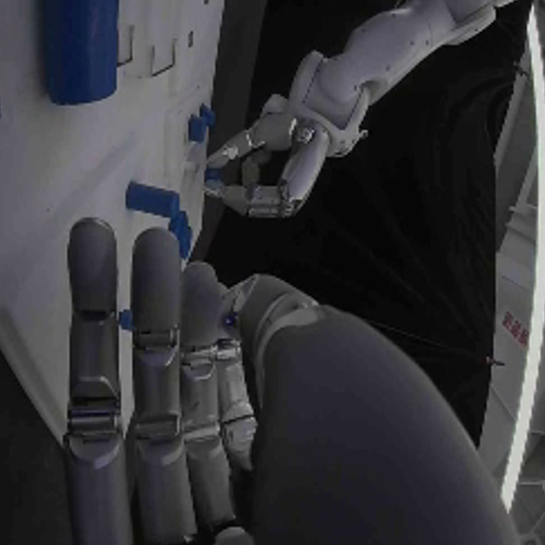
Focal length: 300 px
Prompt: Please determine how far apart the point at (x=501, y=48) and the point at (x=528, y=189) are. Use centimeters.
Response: 202.9 centimeters.

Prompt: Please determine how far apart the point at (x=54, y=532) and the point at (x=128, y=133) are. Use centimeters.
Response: 23.2 centimeters.

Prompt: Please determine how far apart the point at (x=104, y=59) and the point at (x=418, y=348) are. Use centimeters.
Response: 110.6 centimeters.

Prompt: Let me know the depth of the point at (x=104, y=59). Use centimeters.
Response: 11.3 centimeters.

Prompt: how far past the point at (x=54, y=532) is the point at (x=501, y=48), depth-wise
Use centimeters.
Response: 99.3 centimeters.

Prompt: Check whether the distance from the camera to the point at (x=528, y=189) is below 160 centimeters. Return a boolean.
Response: False

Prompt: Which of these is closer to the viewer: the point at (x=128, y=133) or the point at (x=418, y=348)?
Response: The point at (x=128, y=133).

